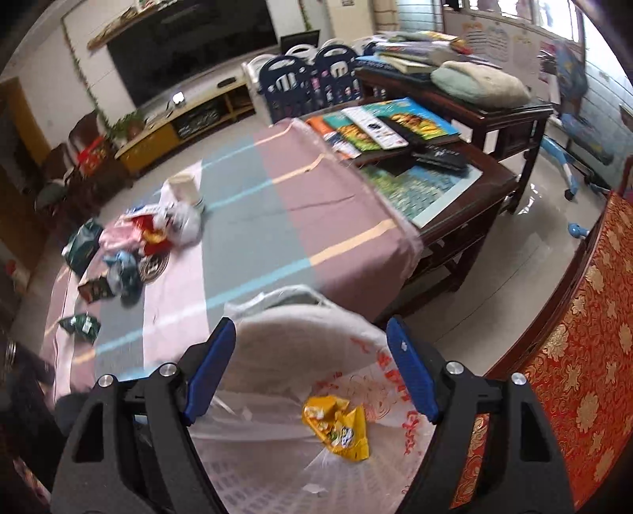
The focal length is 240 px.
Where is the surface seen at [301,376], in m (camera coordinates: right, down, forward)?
(-0.020, 0.197, 0.366)

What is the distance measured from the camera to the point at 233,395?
0.939 feet

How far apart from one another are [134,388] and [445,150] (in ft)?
1.670

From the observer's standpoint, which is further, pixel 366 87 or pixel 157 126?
pixel 157 126

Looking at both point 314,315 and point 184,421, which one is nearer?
point 184,421

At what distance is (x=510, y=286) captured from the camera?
650 millimetres

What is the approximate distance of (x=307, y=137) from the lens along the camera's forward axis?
50.5 centimetres

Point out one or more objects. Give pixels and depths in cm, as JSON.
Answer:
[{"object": "yellow snack bag", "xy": [336, 423], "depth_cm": 28.7}, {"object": "paper cup", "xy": [186, 188], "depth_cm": 38.2}, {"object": "striped tablecloth", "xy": [257, 237], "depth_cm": 36.3}]

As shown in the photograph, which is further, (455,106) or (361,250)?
(455,106)

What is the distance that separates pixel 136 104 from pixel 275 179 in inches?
103.75

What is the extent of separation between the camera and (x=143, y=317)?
319 mm

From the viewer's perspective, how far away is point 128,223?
0.397 metres

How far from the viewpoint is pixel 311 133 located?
1.667 feet

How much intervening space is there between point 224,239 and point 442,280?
0.622m

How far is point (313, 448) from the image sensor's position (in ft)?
1.081

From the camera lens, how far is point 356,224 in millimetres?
336

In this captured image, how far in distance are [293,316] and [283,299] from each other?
0.090 ft

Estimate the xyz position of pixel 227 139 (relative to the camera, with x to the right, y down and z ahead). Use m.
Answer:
(-0.758, -1.028, 1.867)
